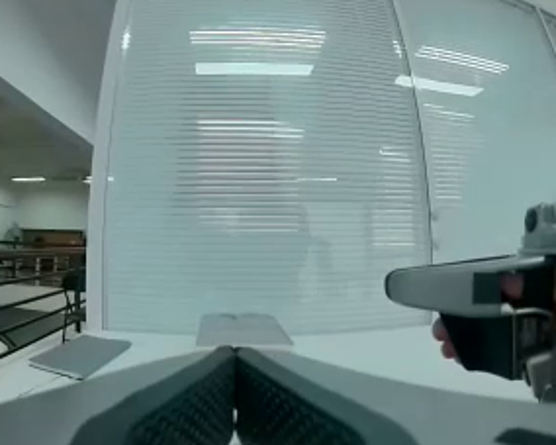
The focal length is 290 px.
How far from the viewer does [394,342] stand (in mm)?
793

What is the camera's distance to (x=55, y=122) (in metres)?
2.03

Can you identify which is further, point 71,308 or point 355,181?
point 71,308

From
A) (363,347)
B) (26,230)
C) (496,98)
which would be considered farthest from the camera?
(26,230)

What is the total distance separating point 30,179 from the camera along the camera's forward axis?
2.88m

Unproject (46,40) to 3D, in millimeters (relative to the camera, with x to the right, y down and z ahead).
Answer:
(-1692, -1362, 1544)

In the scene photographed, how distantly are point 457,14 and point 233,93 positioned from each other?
109.7 centimetres

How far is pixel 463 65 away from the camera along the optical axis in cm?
104.1

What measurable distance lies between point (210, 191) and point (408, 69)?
2.779 feet

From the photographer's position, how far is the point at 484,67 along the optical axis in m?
1.06

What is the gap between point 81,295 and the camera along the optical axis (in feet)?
8.44

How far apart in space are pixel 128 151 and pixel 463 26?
146.6 cm

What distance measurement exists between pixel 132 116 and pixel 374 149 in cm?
79.8

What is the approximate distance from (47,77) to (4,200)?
210.2 cm

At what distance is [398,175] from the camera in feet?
3.13

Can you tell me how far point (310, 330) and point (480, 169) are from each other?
32.93 inches

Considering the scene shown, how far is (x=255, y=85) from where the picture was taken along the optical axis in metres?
0.90

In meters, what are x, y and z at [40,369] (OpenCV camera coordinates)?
(-0.471, 0.316, 0.457)

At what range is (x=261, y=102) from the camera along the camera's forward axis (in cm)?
90.1

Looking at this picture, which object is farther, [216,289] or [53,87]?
[53,87]

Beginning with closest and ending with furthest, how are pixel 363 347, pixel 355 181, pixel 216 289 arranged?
pixel 363 347, pixel 216 289, pixel 355 181

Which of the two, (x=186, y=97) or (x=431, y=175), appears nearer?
(x=186, y=97)

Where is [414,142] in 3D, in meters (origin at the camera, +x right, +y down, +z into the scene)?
(0.473, -0.268, 0.972)
